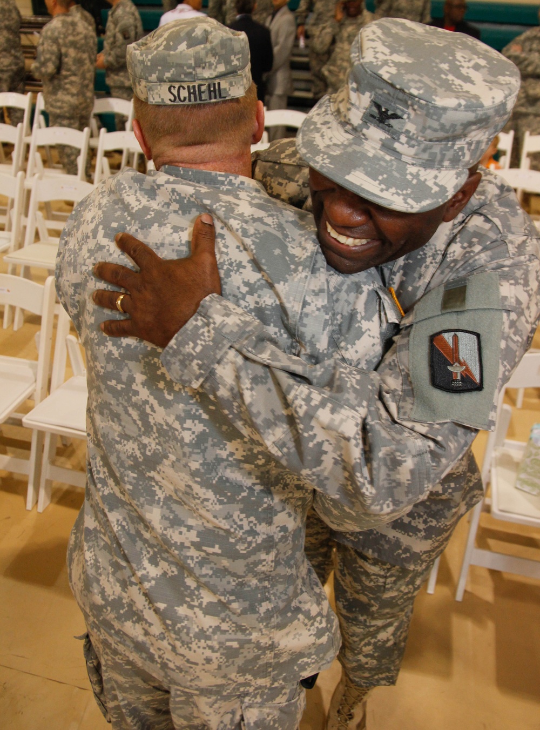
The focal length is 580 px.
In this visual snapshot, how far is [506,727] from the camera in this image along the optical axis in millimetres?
1992

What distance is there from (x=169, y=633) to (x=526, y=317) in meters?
0.84

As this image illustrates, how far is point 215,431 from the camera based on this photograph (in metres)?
0.96

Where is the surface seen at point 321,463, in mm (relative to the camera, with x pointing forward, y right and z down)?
(842, 75, 145)

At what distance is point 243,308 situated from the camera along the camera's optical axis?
91 centimetres

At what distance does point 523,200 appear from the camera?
6.56 metres

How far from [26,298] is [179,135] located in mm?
1898

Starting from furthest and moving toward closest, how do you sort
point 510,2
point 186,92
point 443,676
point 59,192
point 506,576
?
point 510,2
point 59,192
point 506,576
point 443,676
point 186,92

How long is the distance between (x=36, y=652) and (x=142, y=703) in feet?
3.83

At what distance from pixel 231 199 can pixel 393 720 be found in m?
1.90

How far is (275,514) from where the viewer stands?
1033 millimetres

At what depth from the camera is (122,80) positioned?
6.60m

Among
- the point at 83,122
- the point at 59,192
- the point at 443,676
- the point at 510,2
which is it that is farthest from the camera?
the point at 510,2

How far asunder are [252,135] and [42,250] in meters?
3.29

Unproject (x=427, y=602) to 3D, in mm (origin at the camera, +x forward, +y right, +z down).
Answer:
(2438, 667, 1006)

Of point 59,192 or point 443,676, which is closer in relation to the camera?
point 443,676

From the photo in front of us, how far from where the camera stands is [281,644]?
3.63 ft

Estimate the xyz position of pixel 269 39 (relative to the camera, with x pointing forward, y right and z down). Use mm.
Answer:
(5805, -8, -3279)

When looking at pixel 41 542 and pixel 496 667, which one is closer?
pixel 496 667

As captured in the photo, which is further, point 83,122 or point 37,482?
point 83,122

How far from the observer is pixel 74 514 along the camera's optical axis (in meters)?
2.74

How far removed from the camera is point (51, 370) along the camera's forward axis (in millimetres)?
3934

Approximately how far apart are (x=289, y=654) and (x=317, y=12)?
25.3ft
